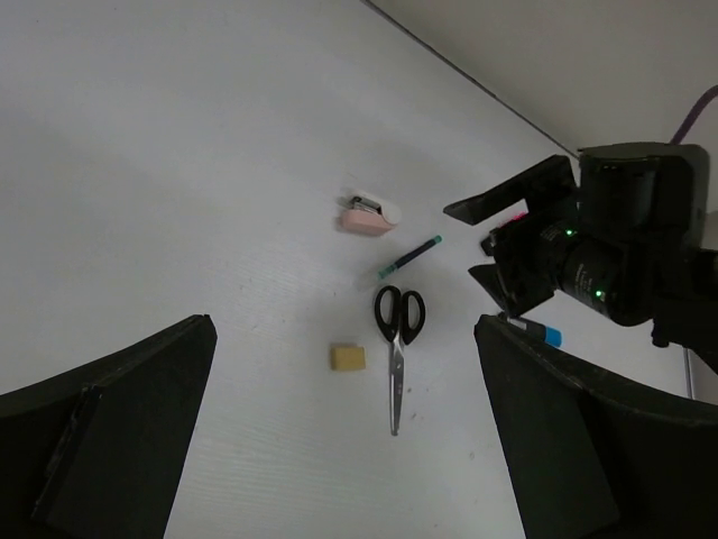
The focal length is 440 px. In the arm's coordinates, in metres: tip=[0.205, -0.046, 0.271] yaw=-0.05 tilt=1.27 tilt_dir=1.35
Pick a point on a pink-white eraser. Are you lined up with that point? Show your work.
Pink-white eraser: pixel (360, 221)
Going straight down, the gripper lands at: (204, 387)
Gap right in the image ~ 0.138 m
Gap up in the image ~ 0.176 m
Image right, in the arm's axes = (cos(yaw), sin(yaw)) = (cos(-0.05), sin(-0.05)) = (0.999, -0.050)
Image up, in the arm's axes = (-sin(yaw), cos(yaw)) = (0.050, 0.999)
Move = gap right * image right + gap up * image up = 0.138 * (0.999, -0.050) + 0.176 * (0.050, 0.999) = (0.147, 0.169) m
Target = tip + move = (0.205, -0.046) + (0.147, 0.169) = (0.352, 0.123) m
Distance to move = sqrt(0.147**2 + 0.169**2) = 0.224 m
Lined up (within 0.02 m)? 0.224 >= 0.02, so no
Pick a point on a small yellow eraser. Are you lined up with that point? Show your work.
Small yellow eraser: pixel (348, 358)
Going straight down, the gripper lands at: (204, 387)
Gap right in the image ~ 0.132 m
Gap up in the image ~ 0.032 m
Image right, in the arm's axes = (cos(yaw), sin(yaw)) = (cos(-0.05), sin(-0.05)) = (0.999, -0.050)
Image up, in the arm's axes = (-sin(yaw), cos(yaw)) = (0.050, 0.999)
Move = gap right * image right + gap up * image up = 0.132 * (0.999, -0.050) + 0.032 * (0.050, 0.999) = (0.133, 0.025) m
Target = tip + move = (0.205, -0.046) + (0.133, 0.025) = (0.338, -0.021) m
Distance to move = sqrt(0.133**2 + 0.025**2) = 0.135 m
Lined up (within 0.02 m)? 0.135 >= 0.02, so no
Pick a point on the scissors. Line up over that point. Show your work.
Scissors: pixel (397, 330)
Going straight down, the gripper lands at: (204, 387)
Gap right in the image ~ 0.195 m
Gap up in the image ~ 0.068 m
Image right, in the arm's axes = (cos(yaw), sin(yaw)) = (cos(-0.05), sin(-0.05)) = (0.999, -0.050)
Image up, in the arm's axes = (-sin(yaw), cos(yaw)) = (0.050, 0.999)
Move = gap right * image right + gap up * image up = 0.195 * (0.999, -0.050) + 0.068 * (0.050, 0.999) = (0.198, 0.058) m
Target = tip + move = (0.205, -0.046) + (0.198, 0.058) = (0.403, 0.012) m
Distance to move = sqrt(0.198**2 + 0.058**2) = 0.206 m
Lined up already (within 0.02 m)? 0.206 >= 0.02, so no
